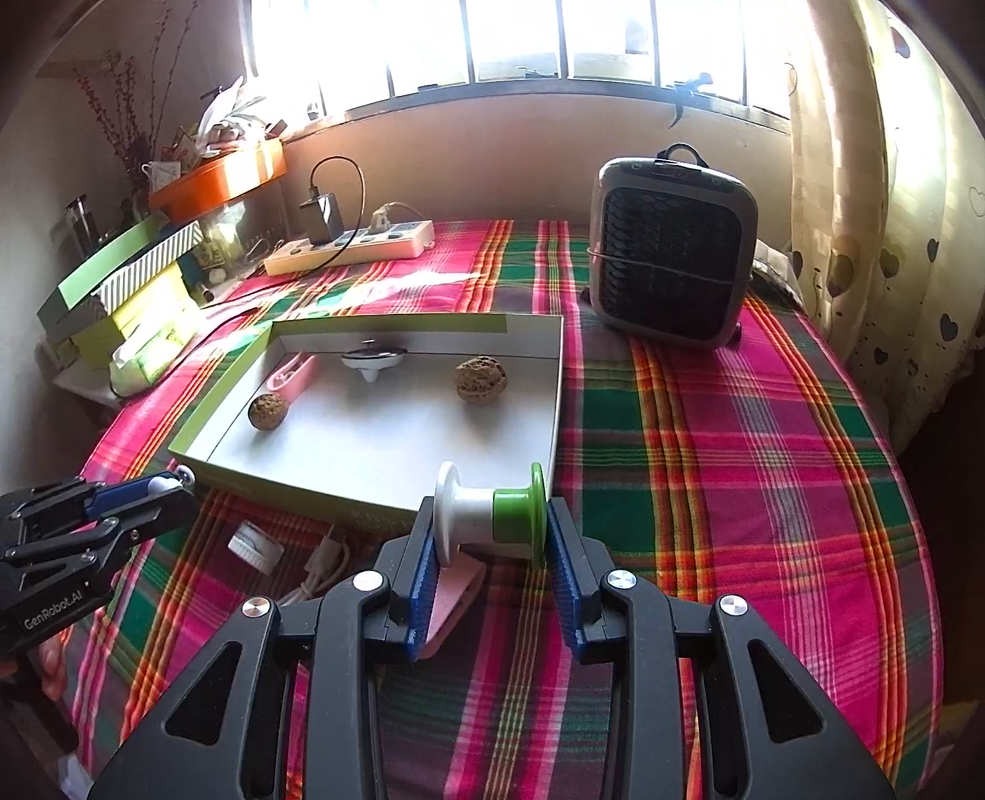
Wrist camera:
Query: Counting objects from the left edge of the photo, would the pink clip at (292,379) be counted before the walnut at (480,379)?
1. yes
2. no
Result: 1
Query: Would shifting the walnut a little to the right in the picture bring it closer to the pink clip there?
1. no
2. yes
Result: 1
Query: If they were matching objects, which would take up fewer pixels in this wrist-camera shot, the power strip or the pink clip?
1. the power strip
2. the pink clip
Result: 1
Query: If the only one of the walnut and the power strip left unmoved is the one nearest the lens, is the power strip left unmoved?
1. yes
2. no
Result: 2
Query: Treated as a south-up map, would the pink clip lie to the south of the power strip?
1. no
2. yes
Result: 1
